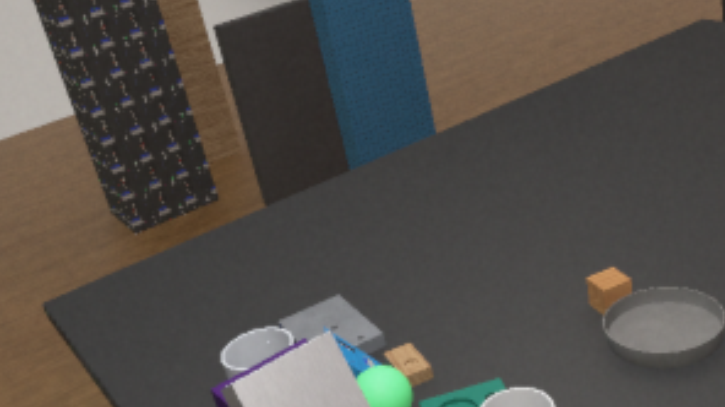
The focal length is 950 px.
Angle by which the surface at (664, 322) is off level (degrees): 0°
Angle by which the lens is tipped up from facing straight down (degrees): 67°
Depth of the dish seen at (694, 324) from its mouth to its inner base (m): 0.019 m
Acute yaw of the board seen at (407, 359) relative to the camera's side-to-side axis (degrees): 69°
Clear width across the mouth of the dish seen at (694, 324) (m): 0.132 m
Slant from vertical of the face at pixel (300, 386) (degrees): 31°
